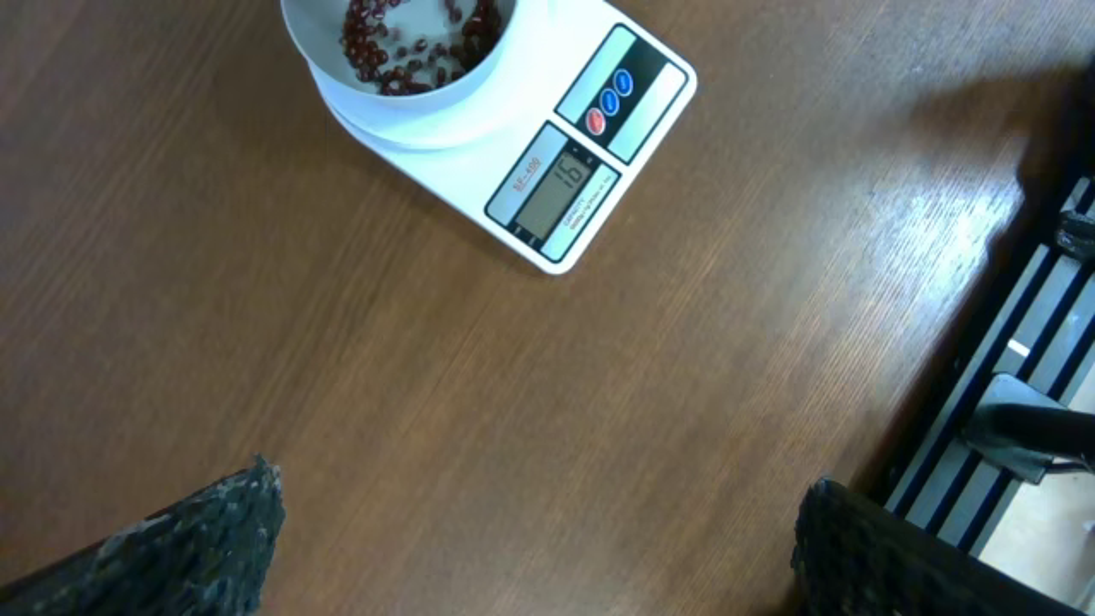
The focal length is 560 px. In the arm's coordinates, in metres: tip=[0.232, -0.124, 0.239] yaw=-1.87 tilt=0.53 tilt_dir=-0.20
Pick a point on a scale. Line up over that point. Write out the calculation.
Scale: pixel (531, 151)
Going straight down, the gripper lands at: (569, 391)
Gap right in the picture ≈ -0.022 m
Gap up in the picture ≈ 0.143 m
Picture right, in the arm's axes = (cos(yaw), sin(yaw)) = (cos(-1.87), sin(-1.87)) = (-0.295, -0.956)
Picture up, in the arm's axes = (-sin(yaw), cos(yaw)) = (0.956, -0.295)
Move = gap right · picture right + gap up · picture up = -0.022 · (-0.295, -0.956) + 0.143 · (0.956, -0.295) = (0.143, -0.021) m
Target = tip + move = (0.232, -0.124) + (0.143, -0.021) = (0.375, -0.145) m
Length of the move = √(0.143² + (-0.021)²) = 0.145 m
Lined up to begin with (within 0.02 m)? 0.145 ≥ 0.02, so no
